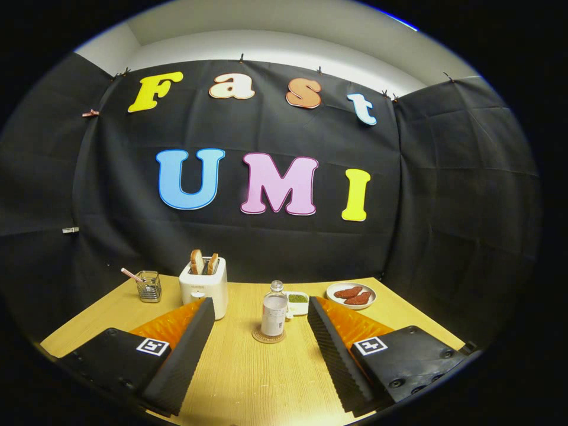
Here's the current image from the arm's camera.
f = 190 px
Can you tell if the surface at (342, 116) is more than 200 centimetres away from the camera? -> Nope
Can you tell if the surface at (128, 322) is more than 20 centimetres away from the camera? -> Yep
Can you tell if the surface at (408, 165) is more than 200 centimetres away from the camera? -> Nope
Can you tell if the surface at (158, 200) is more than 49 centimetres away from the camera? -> Yep
